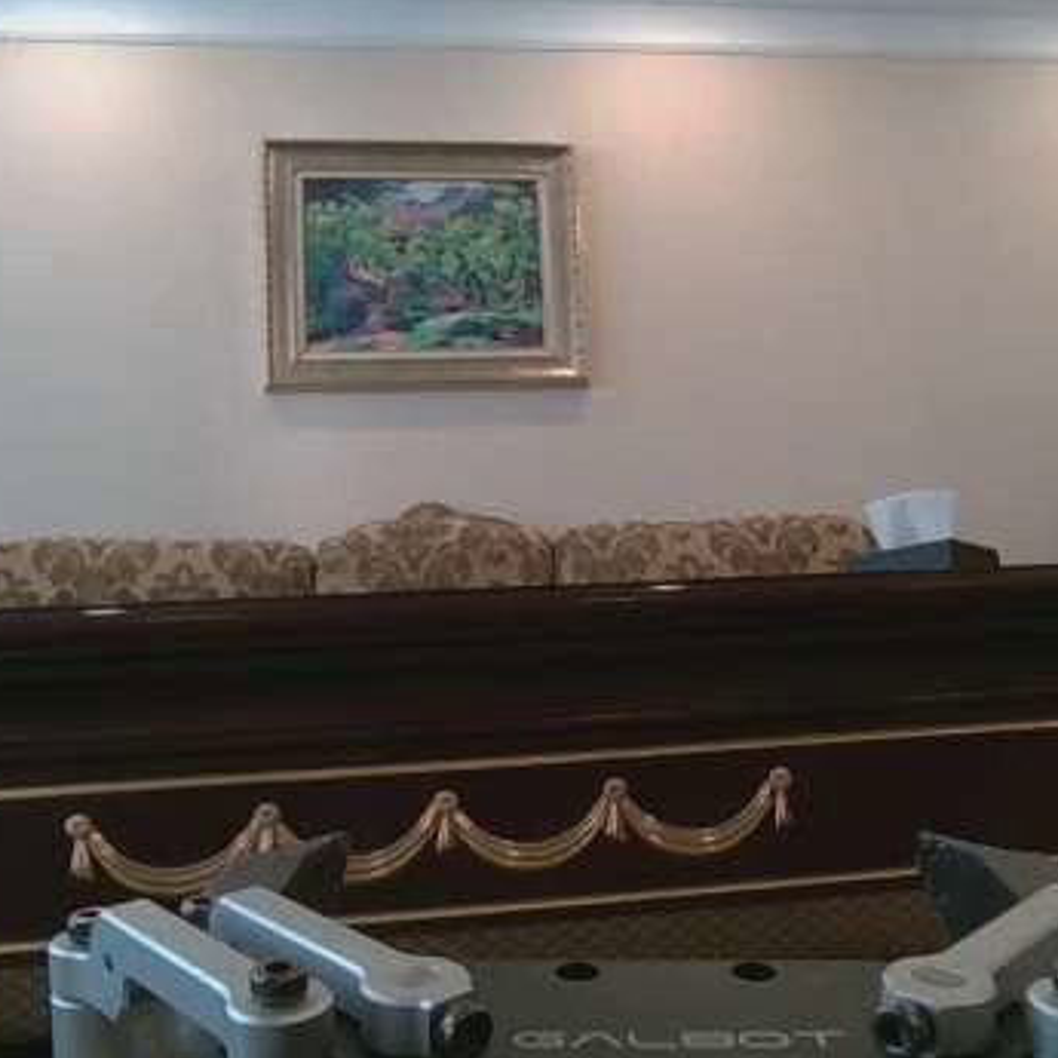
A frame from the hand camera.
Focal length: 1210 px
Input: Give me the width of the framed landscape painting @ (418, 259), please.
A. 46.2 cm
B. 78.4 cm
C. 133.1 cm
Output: B. 78.4 cm
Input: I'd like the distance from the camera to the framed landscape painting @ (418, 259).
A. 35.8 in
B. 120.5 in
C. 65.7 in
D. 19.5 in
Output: B. 120.5 in
